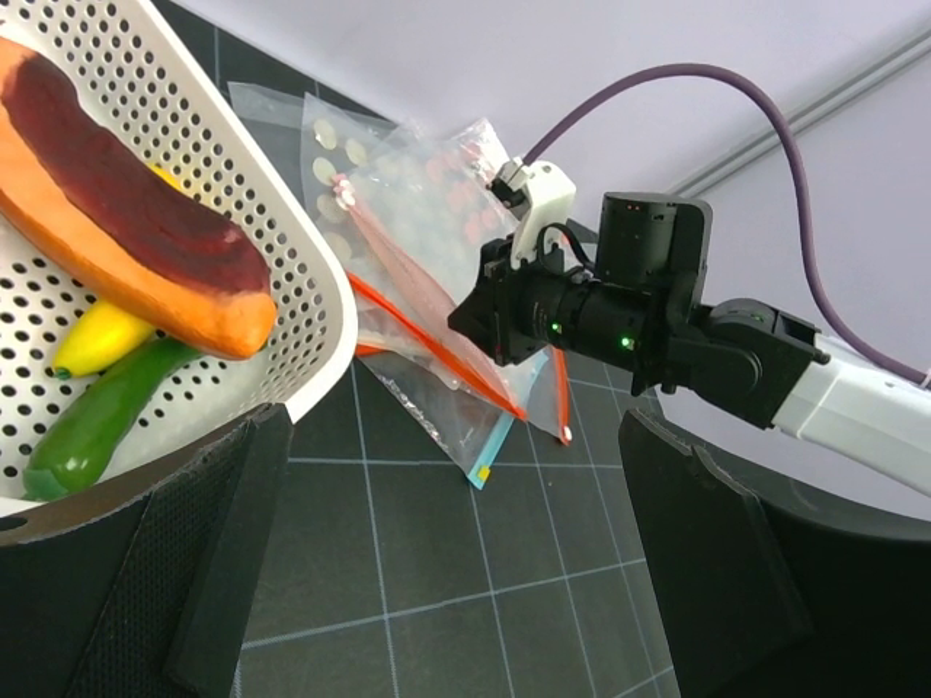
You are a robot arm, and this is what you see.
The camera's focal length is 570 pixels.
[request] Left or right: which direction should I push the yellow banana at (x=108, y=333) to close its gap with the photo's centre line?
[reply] right
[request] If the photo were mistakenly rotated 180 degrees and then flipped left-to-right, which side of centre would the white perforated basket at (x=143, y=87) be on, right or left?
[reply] left
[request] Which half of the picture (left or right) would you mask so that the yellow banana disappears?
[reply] left
